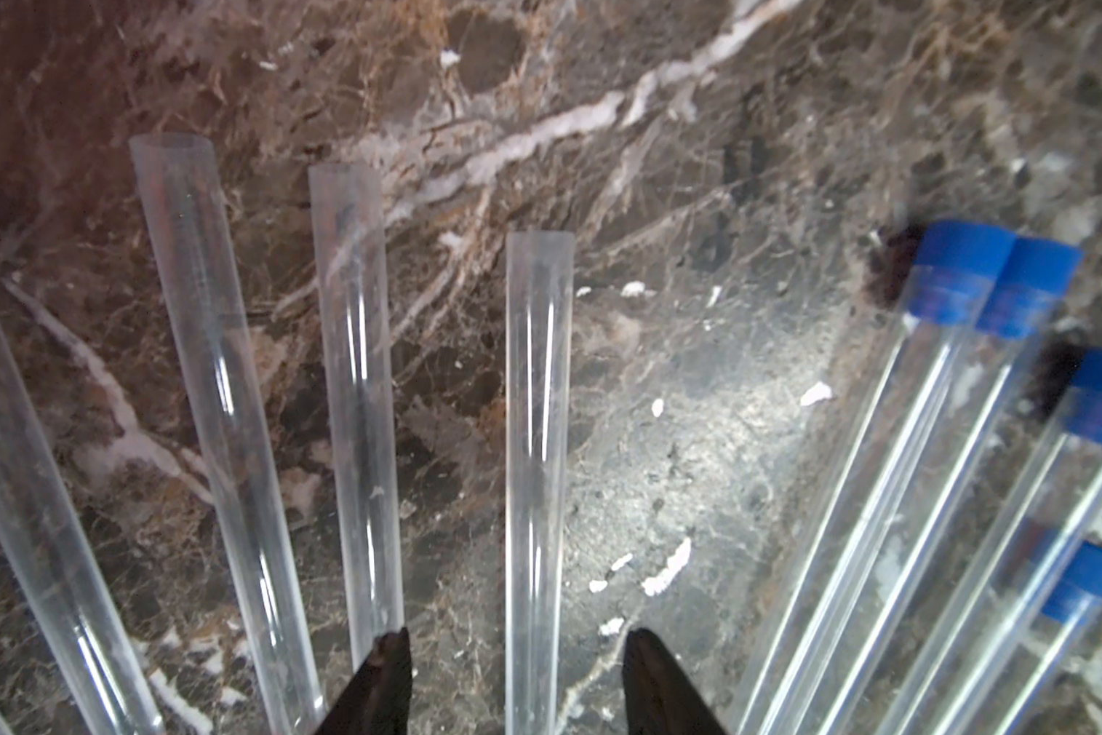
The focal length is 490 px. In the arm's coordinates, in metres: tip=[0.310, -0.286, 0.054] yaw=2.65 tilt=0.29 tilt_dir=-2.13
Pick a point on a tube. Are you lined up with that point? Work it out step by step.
Tube: at (175, 161)
Where the gripper would land: (509, 547)
Gap right in the image ≈ -0.077 m
Gap up in the image ≈ 0.093 m
Image right, in the arm's axes = (cos(yaw), sin(yaw)) = (cos(2.65), sin(2.65)) = (-0.882, 0.472)
Image up, in the arm's axes = (-sin(yaw), cos(yaw)) = (-0.472, -0.882)
Move = gap right * image right + gap up * image up = -0.077 * (-0.882, 0.472) + 0.093 * (-0.472, -0.882) = (0.024, -0.118) m
Goal = tip + move = (0.310, -0.286) + (0.024, -0.118) = (0.334, -0.404) m
Length of the move = sqrt(0.024^2 + (-0.118)^2) = 0.120 m
Lined up (within 0.02 m)? 0.120 >= 0.02, so no
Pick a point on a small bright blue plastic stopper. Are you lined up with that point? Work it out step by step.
Small bright blue plastic stopper: at (1033, 280)
Where the gripper would land: (509, 547)
Gap right in the image ≈ 0.113 m
Gap up in the image ≈ 0.066 m
Image right, in the arm's axes = (cos(yaw), sin(yaw)) = (cos(2.65), sin(2.65)) = (-0.882, 0.472)
Image up, in the arm's axes = (-sin(yaw), cos(yaw)) = (-0.472, -0.882)
Move = gap right * image right + gap up * image up = 0.113 * (-0.882, 0.472) + 0.066 * (-0.472, -0.882) = (-0.131, -0.005) m
Goal = tip + move = (0.310, -0.286) + (-0.131, -0.005) = (0.179, -0.291) m
Length of the move = sqrt((-0.131)^2 + (-0.005)^2) = 0.131 m
Lined up (within 0.02 m)? 0.131 >= 0.02, so no
